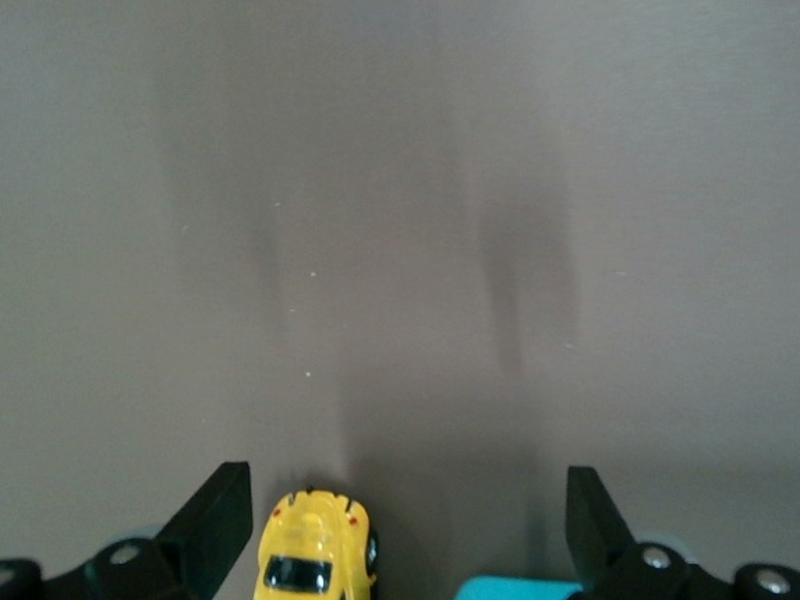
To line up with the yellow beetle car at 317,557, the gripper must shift left.
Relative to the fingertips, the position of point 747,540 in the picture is lower.
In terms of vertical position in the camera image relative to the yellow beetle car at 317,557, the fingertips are further up.
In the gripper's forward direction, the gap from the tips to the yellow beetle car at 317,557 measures 3.4cm.
